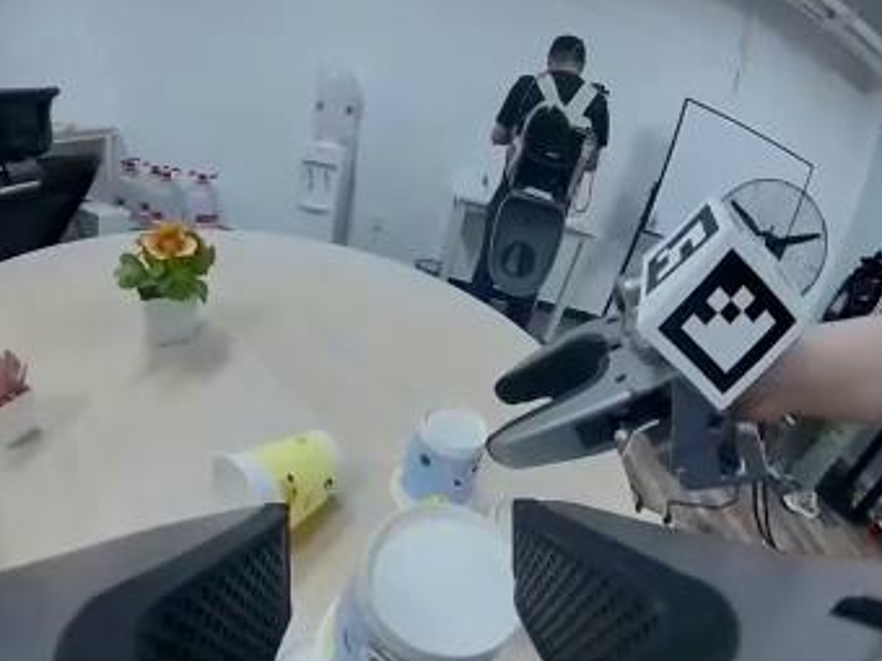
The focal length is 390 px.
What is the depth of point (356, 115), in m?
2.390
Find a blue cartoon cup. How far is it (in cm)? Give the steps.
Position in the image: (447, 449)
Edges: (406, 451), (478, 465)
Size in the image = sqrt((478 - 406)**2 + (465 - 451)**2) = 73 px
Actual size ~ 5.6 cm
Depth = focal length * actual size / size in the image = 390 * 5.6 / 73 = 29.9 cm
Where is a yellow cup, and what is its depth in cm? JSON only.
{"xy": [297, 473], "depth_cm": 25.4}
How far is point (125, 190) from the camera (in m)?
2.555
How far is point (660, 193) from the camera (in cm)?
225.0
